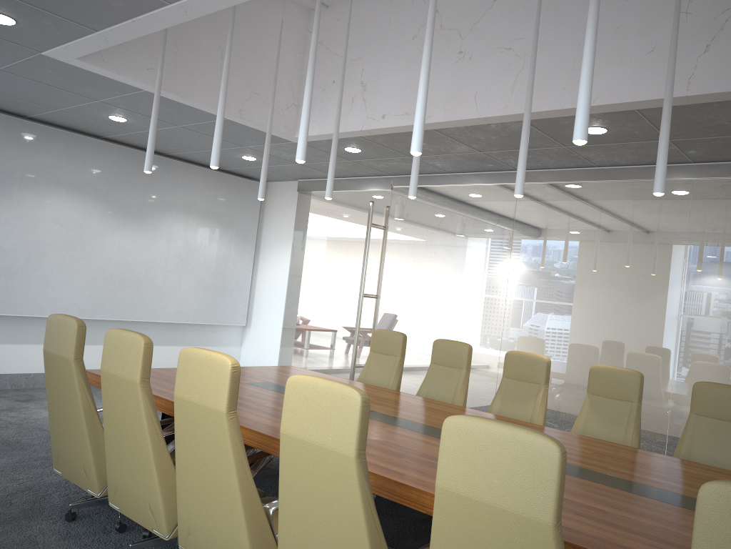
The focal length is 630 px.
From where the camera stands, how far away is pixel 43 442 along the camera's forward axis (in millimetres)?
6078

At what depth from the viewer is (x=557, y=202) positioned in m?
7.55

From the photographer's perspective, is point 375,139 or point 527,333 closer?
point 375,139

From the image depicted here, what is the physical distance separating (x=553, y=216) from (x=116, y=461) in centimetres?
561

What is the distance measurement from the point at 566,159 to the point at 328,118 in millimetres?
2685

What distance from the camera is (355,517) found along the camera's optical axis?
97.6 inches

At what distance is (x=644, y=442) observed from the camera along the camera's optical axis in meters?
6.67

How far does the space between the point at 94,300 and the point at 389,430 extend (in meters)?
6.14

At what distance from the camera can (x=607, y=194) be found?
23.5 feet

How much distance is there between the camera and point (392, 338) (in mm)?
6714

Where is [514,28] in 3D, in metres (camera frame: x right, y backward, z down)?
(1.33, -5.67, -2.20)

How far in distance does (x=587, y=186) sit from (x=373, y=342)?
3066 millimetres

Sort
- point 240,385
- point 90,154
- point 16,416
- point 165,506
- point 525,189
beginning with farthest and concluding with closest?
point 90,154
point 525,189
point 16,416
point 240,385
point 165,506

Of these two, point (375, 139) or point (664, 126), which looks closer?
point (664, 126)

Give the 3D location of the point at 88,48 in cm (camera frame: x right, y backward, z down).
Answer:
(-226, -515, -184)

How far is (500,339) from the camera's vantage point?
7.86 m

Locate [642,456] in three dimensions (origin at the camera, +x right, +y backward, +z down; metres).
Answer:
(1.87, -4.27, 1.22)

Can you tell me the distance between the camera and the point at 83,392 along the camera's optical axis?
4.02 m

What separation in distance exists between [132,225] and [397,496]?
730 centimetres

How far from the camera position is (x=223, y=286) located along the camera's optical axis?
10.5 metres

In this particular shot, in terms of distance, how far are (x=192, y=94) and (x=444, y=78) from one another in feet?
8.25

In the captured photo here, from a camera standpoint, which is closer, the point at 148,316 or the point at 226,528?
the point at 226,528

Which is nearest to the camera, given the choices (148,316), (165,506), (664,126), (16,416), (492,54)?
(165,506)
